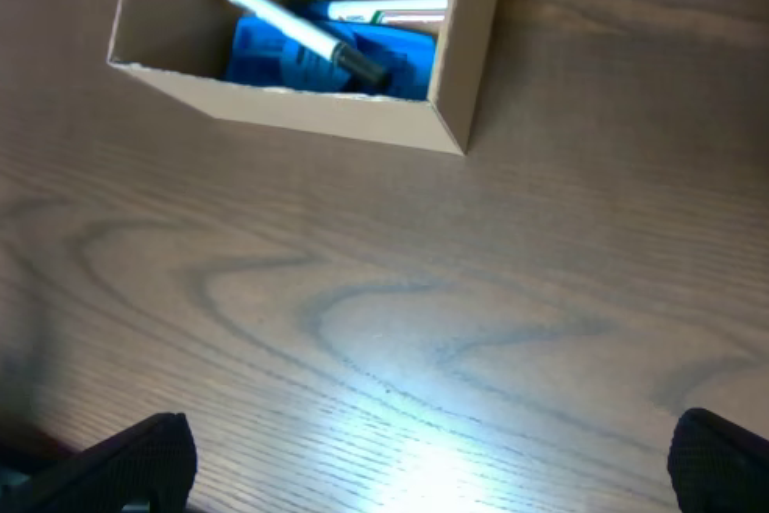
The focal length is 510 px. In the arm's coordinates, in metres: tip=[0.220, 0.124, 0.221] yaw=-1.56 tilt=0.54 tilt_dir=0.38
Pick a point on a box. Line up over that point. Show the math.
Box: at (173, 25)
Going straight down, the gripper lands at: (507, 344)
Gap right in the picture ≈ -0.202 m
Gap up in the picture ≈ 0.199 m
Picture right, in the arm's axes = (cos(yaw), sin(yaw)) = (cos(-1.56), sin(-1.56)) = (0.011, -1.000)
Picture up, in the arm's axes = (-sin(yaw), cos(yaw)) = (1.000, 0.011)
Move = gap right · picture right + gap up · picture up = -0.202 · (0.011, -1.000) + 0.199 · (1.000, 0.011) = (0.197, 0.204) m
Goal = tip + move = (0.220, 0.124) + (0.197, 0.204) = (0.417, 0.328) m
Distance to move = √(0.197² + 0.204²) = 0.284 m
Lined up to begin with (within 0.02 m)? 0.284 ≥ 0.02, so no
